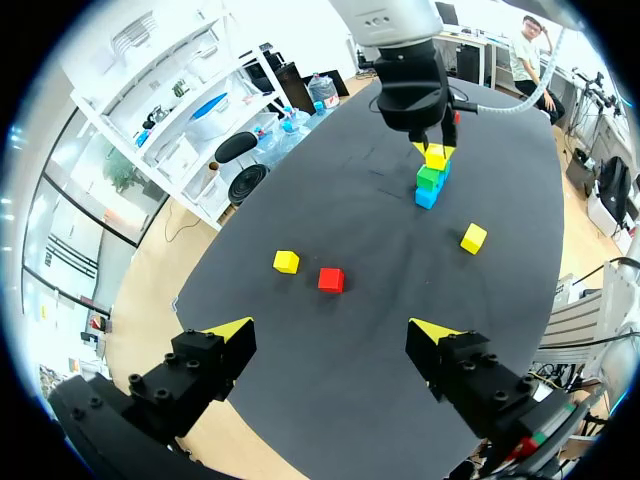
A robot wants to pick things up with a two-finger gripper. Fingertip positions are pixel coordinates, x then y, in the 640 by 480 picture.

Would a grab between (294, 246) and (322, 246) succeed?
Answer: No

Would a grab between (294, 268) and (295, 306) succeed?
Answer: No

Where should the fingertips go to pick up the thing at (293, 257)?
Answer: [[274, 276], [305, 253]]

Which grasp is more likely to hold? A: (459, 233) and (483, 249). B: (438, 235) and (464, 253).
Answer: A

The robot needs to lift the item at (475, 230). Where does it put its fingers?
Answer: [[458, 233], [484, 250]]

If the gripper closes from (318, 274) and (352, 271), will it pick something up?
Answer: Yes

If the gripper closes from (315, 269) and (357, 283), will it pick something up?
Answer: Yes

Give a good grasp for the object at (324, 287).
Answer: [[329, 299], [336, 267]]

